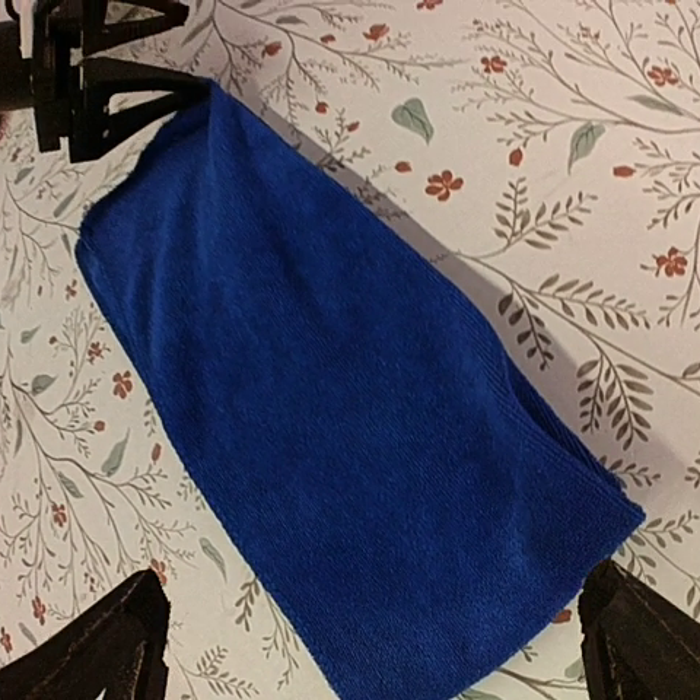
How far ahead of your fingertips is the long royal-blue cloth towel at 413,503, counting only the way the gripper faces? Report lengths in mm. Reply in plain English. Measured along the approach axis, the fingertips are short of the long royal-blue cloth towel at 413,503 by 79 mm.
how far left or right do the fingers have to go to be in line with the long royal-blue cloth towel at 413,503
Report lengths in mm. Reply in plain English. The side offset from the fingertips to the long royal-blue cloth towel at 413,503 works out to 16 mm right.
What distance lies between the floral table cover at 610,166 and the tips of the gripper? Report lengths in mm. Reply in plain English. Right now, the floral table cover at 610,166 is 199 mm from the gripper tips.
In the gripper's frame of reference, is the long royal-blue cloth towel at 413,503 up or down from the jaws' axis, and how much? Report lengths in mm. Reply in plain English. The TCP, moving up or down in the tool frame to center on the long royal-blue cloth towel at 413,503, needs to go 46 mm down.
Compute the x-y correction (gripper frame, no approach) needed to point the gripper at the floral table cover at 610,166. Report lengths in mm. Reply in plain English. The sideways and vertical offset from the gripper's axis to the floral table cover at 610,166 is 108 mm right and 77 mm up.
